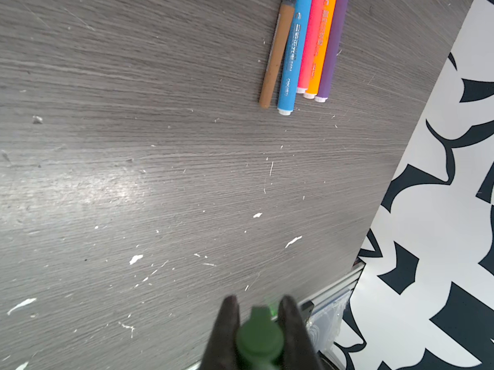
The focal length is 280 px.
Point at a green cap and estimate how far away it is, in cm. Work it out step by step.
Position in the image: (258, 338)
Edges: (236, 334), (283, 334)
Apparent size = 283 − 236 = 47 px
Real size ≈ 1.3 cm
Distance = focal length × real size / apparent size = 280 × 1.3 / 47 = 7.7 cm
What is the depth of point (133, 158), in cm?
19.9
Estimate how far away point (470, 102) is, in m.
0.522
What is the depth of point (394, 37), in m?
0.356
